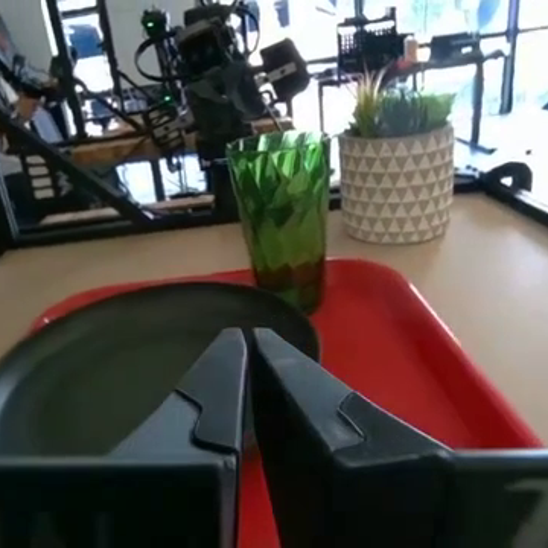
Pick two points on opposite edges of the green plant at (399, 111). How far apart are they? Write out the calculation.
Real size ≈ 10.2 cm
Endpoints: (357, 102), (446, 122)
Size in the image = √((446 − 357)² + (122 − 102)²) = 91 px
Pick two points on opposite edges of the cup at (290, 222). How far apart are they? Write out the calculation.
Real size ≈ 7.7 cm
Endpoints: (241, 222), (326, 222)
Size in the image = 326 − 241 = 85 px
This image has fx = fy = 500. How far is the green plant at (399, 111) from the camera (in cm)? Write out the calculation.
Distance from the camera = focal length × real size ÷ size in the image = 500 × 10.2 ÷ 91 = 56.0 cm
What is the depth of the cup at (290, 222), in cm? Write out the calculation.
Distance from the camera = focal length × real size ÷ size in the image = 500 × 7.7 ÷ 85 = 45.3 cm
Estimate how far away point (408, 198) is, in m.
0.575
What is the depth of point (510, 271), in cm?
49.4
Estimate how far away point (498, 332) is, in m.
0.407
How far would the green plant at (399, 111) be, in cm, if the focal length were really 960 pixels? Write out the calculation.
Distance from the camera = focal length × real size ÷ size in the image = 960 × 10.2 ÷ 91 = 107.6 cm
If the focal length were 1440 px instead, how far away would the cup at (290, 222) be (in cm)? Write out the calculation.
Distance from the camera = focal length × real size ÷ size in the image = 1440 × 7.7 ÷ 85 = 130.4 cm
